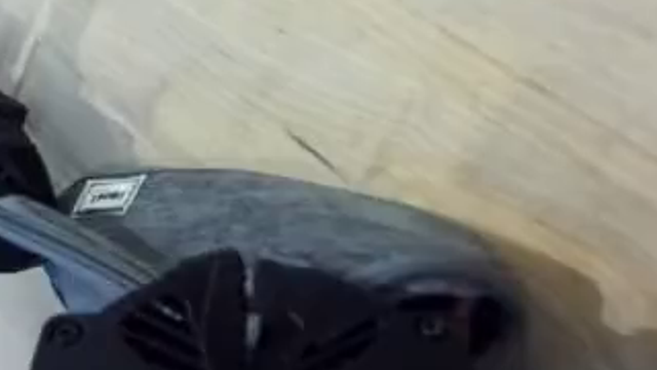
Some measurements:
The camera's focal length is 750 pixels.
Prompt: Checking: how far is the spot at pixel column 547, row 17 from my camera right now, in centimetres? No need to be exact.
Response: 27

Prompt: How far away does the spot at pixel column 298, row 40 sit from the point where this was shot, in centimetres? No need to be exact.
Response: 32

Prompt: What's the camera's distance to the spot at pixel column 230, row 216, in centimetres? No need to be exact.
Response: 25

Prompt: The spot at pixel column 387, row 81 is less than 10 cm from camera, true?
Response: No

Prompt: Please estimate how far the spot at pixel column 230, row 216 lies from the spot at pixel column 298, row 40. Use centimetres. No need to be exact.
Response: 11

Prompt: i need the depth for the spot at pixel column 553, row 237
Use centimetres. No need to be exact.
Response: 25

